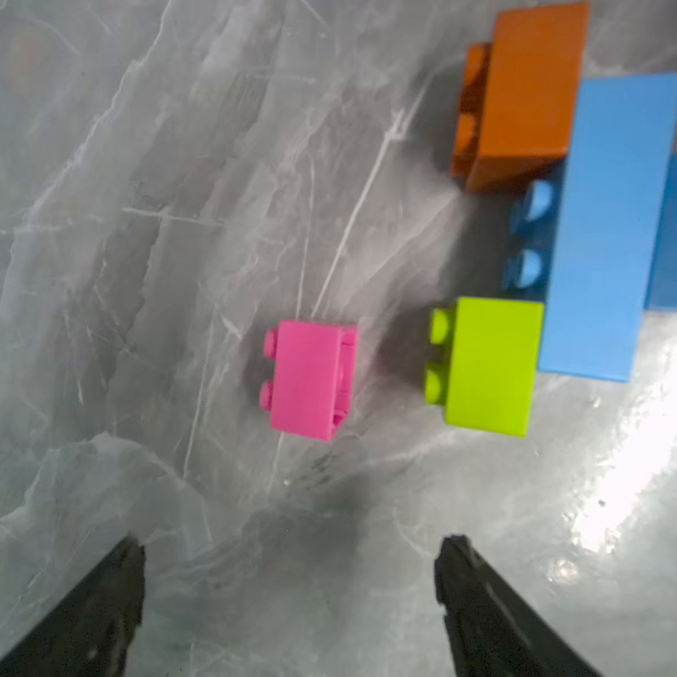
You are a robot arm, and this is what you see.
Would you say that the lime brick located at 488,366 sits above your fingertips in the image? Yes.
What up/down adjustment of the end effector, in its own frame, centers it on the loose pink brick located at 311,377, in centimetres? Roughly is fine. 3 centimetres up.
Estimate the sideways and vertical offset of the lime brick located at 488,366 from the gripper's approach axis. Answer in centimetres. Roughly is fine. 5 centimetres to the right, 4 centimetres up.
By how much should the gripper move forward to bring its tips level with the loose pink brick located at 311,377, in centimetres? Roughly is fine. 3 centimetres.
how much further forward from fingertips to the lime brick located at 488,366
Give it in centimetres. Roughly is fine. 2 centimetres.
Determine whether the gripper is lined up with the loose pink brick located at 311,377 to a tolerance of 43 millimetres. Yes.
